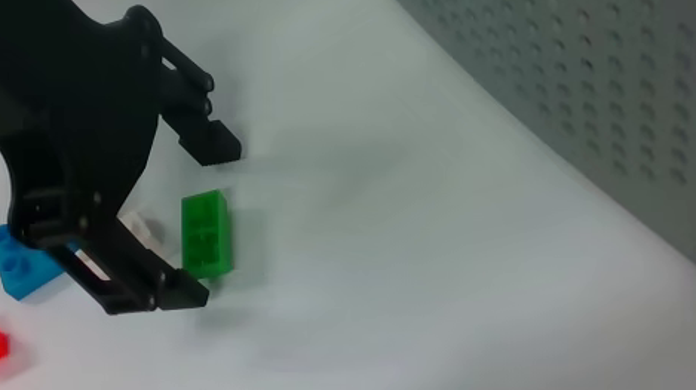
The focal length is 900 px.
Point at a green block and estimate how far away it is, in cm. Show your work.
Position in the image: (205, 236)
Endpoints: (181, 235), (232, 235)
Apparent span = 232 - 181 = 51 px
Real span ≈ 1.9 cm
Distance = focal length * real span / apparent span = 900 * 1.9 / 51 = 33.5 cm
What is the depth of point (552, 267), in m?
0.293
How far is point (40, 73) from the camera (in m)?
0.246
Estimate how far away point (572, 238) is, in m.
0.296
